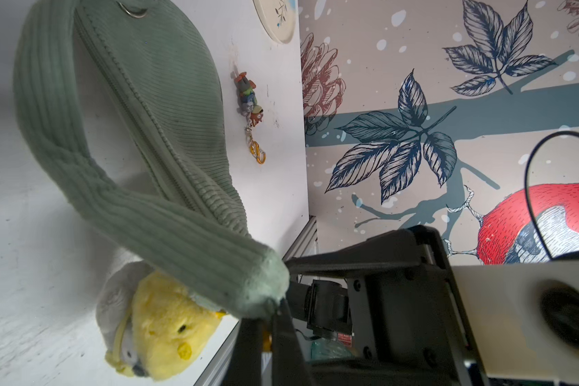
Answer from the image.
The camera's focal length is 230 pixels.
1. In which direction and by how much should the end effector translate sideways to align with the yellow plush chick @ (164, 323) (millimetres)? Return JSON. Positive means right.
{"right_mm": -56}
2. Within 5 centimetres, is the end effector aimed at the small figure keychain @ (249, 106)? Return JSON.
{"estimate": true}
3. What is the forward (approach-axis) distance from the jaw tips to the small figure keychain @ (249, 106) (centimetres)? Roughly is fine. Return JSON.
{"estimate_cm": 31}
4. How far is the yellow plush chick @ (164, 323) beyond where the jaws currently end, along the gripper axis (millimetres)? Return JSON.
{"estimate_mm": 15}
